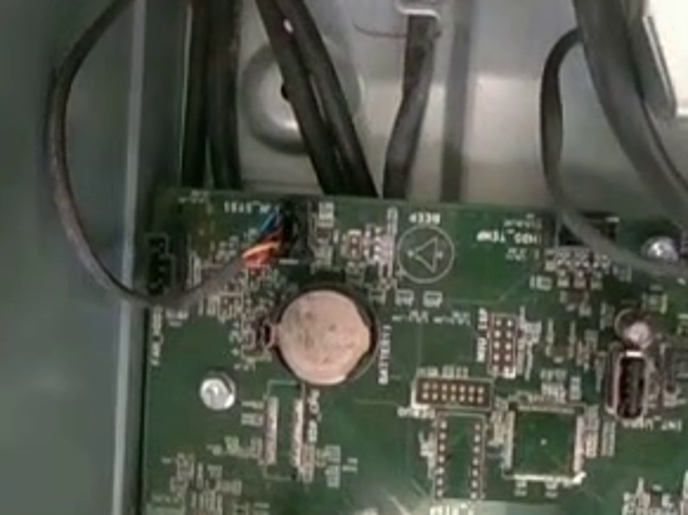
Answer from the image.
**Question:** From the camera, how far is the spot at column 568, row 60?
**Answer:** Maybe 21.1cm.

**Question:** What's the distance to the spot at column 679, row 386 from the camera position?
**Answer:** The depth is 19.4cm.

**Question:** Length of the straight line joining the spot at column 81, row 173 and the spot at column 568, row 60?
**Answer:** I get 10.7cm.

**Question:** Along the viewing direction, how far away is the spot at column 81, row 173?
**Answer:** It's about 18.7cm away.

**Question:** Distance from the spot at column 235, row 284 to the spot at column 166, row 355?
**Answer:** They're about 2.2cm apart.

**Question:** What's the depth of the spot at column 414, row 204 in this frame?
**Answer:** I'd say 20.5cm.

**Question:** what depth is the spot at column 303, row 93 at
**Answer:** I'd estimate 21.7cm.

